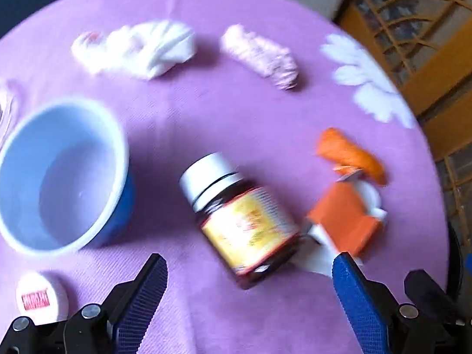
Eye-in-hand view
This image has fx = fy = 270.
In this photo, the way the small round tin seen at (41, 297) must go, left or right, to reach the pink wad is right.
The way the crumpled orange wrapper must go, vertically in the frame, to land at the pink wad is up.
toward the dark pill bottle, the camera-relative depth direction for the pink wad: closer
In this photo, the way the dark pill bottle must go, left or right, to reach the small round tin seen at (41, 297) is left.
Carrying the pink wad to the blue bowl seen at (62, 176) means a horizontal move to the left in the frame.
